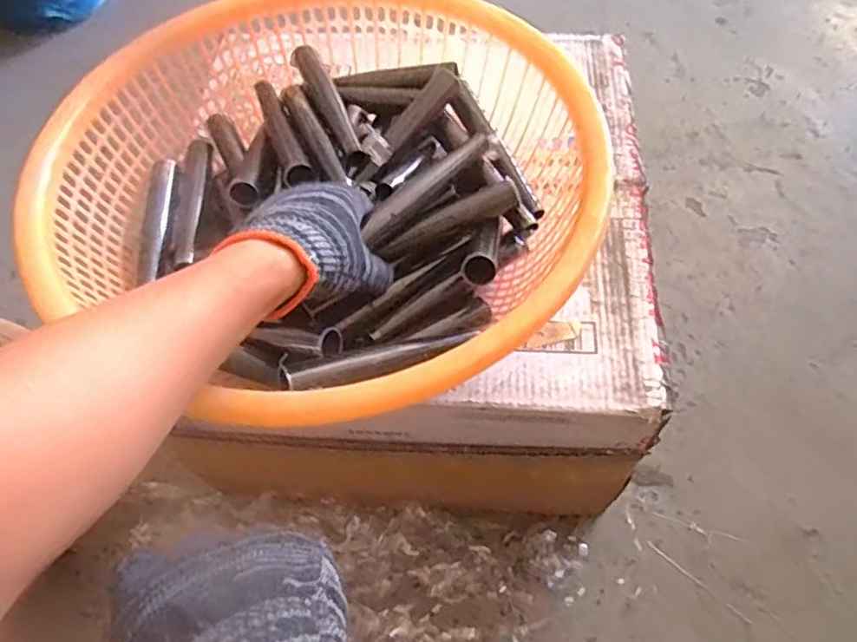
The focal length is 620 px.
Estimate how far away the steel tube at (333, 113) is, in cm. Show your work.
Edges: (299, 46), (361, 165)
True span ≈ 11.6 cm
Apparent span = √((361 − 299)² + (165 − 46)²) = 134 px
Distance = focal length × true span / apparent span = 620 × 11.6 / 134 = 53.7 cm
